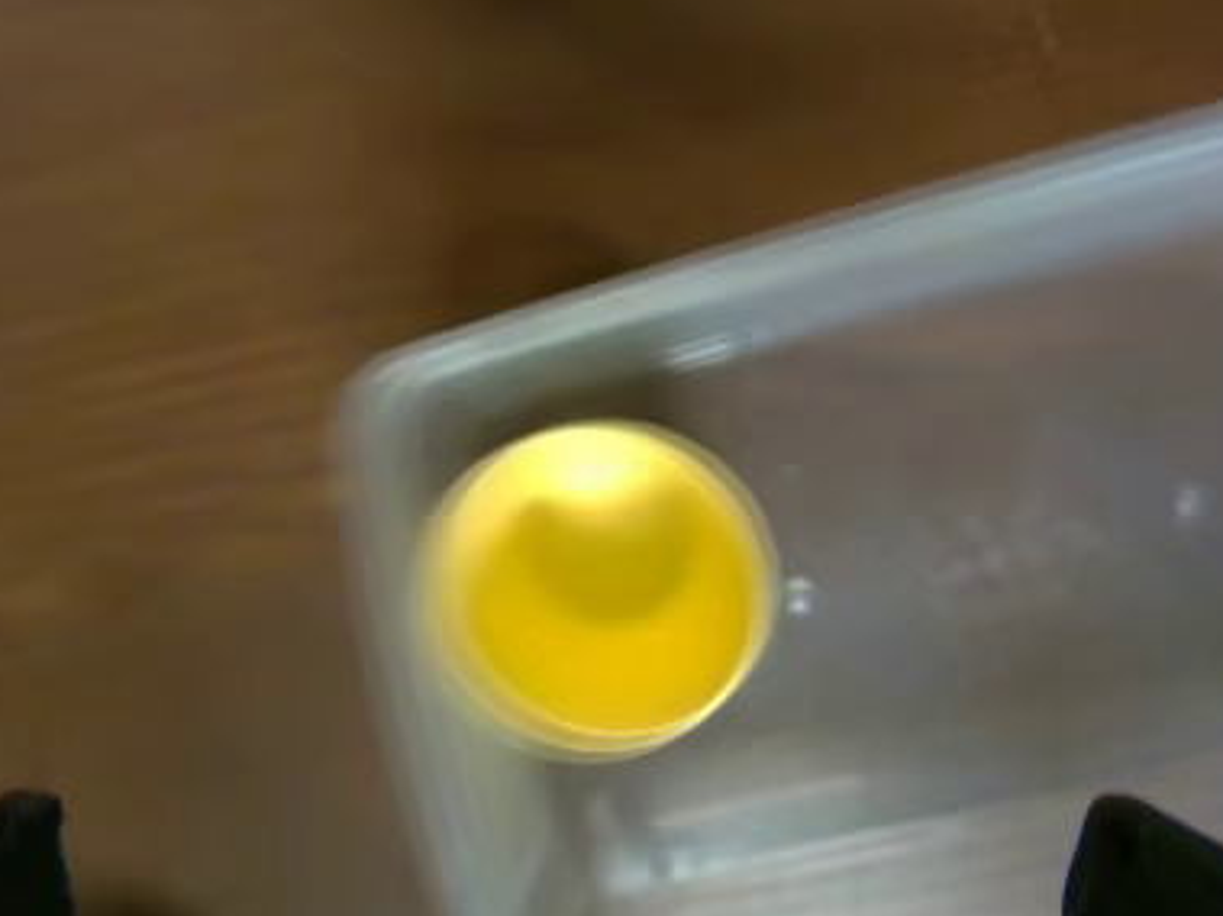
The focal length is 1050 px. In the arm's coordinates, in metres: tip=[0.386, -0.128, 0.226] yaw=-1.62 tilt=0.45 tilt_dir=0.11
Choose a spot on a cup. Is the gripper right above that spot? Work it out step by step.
Cup: at (595, 582)
Going straight down, the gripper lands at: (598, 607)
Offset right in the image ≈ 0.000 m
Offset up in the image ≈ 0.006 m
Image right, in the arm's axes = (cos(yaw), sin(yaw)) = (cos(-1.62), sin(-1.62)) = (-0.049, -0.999)
Image up, in the arm's axes = (-sin(yaw), cos(yaw)) = (0.999, -0.049)
Move = offset right × image right + offset up × image up = 0.000 × (-0.049, -0.999) + 0.006 × (0.999, -0.049) = (0.006, 0.000) m
Target = tip + move = (0.386, -0.128) + (0.006, 0.000) = (0.392, -0.128) m
Length of the move = √(0.006² + 0.000²) = 0.006 m
Lined up (within 0.02 m)? 0.006 < 0.02, so yes
